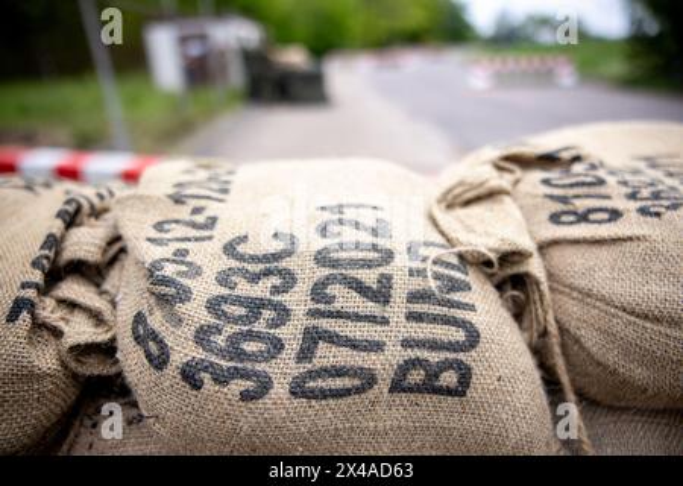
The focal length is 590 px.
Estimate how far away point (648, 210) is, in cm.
62.2
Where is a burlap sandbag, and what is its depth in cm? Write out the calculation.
Pixel: (316, 318)
Endpoints: (128, 251), (544, 397)
Size in the image = √((544 - 128)² + (397 - 251)²) = 441 px
Actual size ≈ 45.0 cm
Depth = focal length × actual size / size in the image = 590 × 45.0 / 441 = 60.2 cm
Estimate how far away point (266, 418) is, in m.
0.594
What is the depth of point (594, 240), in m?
0.623
